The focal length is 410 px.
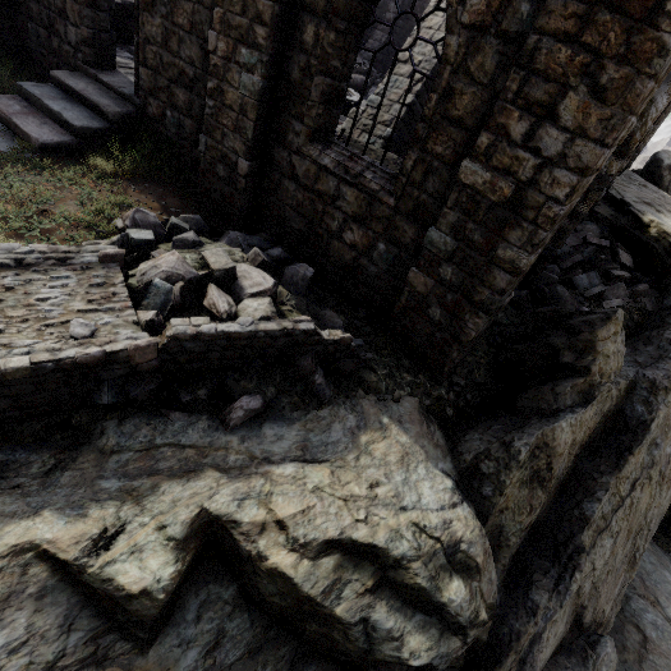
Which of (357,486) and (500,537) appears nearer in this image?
(357,486)

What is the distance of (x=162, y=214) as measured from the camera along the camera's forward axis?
7.90 metres

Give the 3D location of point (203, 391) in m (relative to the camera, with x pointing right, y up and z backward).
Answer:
(-1.63, -0.70, -5.00)

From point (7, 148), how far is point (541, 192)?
9.48 metres

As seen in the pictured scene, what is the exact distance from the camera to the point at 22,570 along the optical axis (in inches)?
132

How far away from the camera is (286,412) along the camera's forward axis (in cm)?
540

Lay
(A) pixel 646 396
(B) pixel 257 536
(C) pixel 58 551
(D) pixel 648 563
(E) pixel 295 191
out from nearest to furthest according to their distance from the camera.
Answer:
1. (C) pixel 58 551
2. (B) pixel 257 536
3. (E) pixel 295 191
4. (A) pixel 646 396
5. (D) pixel 648 563

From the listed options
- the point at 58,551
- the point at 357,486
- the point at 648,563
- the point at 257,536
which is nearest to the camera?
the point at 58,551

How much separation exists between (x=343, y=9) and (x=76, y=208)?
17.7 ft

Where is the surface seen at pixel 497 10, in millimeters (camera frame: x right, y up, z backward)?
(1869, 3744, -4802)

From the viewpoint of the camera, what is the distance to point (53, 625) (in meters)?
3.34

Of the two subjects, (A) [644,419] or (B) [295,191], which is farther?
(A) [644,419]

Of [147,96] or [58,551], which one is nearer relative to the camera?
[58,551]

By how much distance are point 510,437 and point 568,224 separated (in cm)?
547

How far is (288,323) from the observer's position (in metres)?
5.22

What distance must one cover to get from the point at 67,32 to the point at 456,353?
1163 centimetres

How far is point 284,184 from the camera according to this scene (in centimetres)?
758

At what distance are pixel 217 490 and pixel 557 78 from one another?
5.70 m

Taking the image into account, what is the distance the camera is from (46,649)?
3.26 metres

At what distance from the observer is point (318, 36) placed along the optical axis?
6171 mm

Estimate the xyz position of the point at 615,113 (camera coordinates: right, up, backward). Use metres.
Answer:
(2.85, 2.27, -4.26)

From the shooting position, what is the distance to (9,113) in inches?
331

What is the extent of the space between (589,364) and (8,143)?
11.7 metres
